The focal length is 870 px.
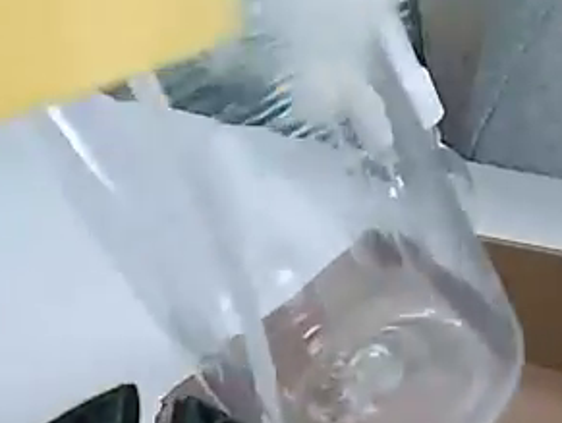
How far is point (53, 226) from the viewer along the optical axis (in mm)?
539

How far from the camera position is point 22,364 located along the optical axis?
1.326ft

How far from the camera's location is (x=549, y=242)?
0.47m

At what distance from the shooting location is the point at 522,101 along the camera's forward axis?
0.55 m

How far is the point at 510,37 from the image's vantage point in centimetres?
54.4
